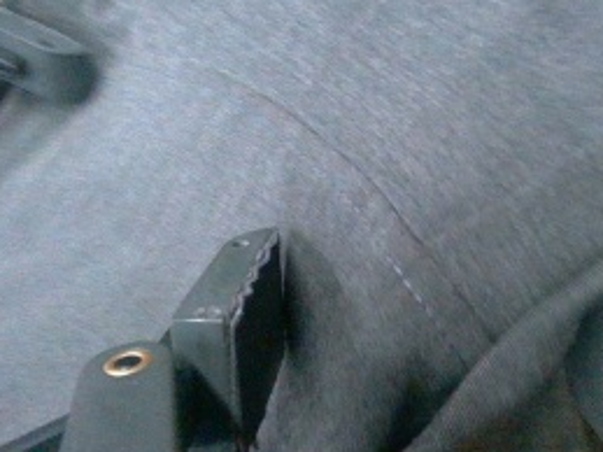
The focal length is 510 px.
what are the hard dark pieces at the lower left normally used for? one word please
gripping
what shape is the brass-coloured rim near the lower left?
round, like a ring
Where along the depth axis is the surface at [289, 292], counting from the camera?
Approximately 11.2 centimeters
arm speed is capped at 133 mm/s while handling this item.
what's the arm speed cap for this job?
133 mm/s
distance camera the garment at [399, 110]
Approximately 10.7 centimeters
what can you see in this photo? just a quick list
grey fabric with a seam, dark gripper parts
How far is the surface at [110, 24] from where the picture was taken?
Approximately 20.1 centimeters
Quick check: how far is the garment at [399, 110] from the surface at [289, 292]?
Approximately 4.6 centimeters
